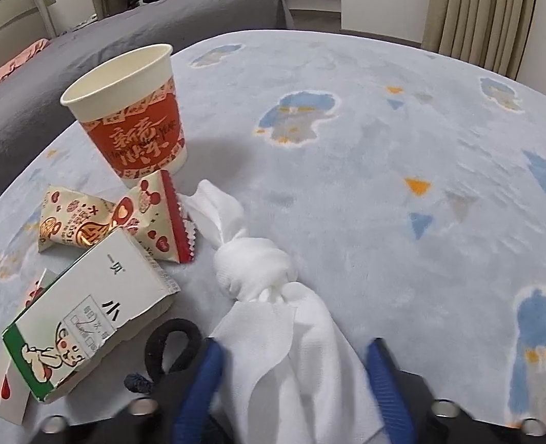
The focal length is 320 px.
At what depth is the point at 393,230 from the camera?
0.152m

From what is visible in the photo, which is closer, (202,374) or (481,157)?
(202,374)

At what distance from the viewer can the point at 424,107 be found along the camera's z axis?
23.4cm

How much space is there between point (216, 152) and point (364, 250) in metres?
0.124

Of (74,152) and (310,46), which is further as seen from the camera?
(310,46)

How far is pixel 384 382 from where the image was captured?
8.8 centimetres

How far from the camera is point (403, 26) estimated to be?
1.464m

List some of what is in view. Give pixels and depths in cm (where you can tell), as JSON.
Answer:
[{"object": "red paper cup", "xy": [127, 114], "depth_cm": 15.5}, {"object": "green-and-white carton", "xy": [86, 314], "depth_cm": 10.8}, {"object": "snack wrapper", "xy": [112, 225]}, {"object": "blue patterned blanket", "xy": [470, 140], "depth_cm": 20.1}, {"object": "knotted white tissue", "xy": [286, 350], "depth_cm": 9.7}]

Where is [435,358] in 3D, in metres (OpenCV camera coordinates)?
(0.066, 0.054, 0.107)

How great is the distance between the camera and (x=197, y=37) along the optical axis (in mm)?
718

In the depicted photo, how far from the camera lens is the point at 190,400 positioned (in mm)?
75

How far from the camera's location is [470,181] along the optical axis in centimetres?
17.2

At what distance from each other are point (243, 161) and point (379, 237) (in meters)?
0.100

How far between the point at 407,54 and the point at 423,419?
393 millimetres

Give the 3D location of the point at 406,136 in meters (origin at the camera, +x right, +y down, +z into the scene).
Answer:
(0.093, -0.064, 0.206)

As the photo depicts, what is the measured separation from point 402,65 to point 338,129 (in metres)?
0.170

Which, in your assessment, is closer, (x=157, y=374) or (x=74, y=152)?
(x=157, y=374)

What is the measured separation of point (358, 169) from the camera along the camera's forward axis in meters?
0.185
